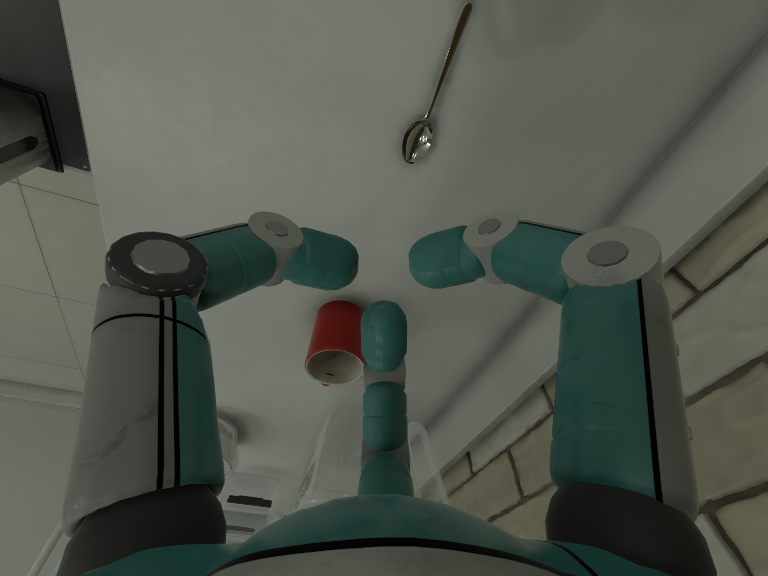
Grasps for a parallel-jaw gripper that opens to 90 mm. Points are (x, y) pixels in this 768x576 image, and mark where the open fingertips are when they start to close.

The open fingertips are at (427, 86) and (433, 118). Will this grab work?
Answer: No

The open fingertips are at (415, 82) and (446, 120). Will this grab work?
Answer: Yes

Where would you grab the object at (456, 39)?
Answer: [[418, 99], [442, 108]]

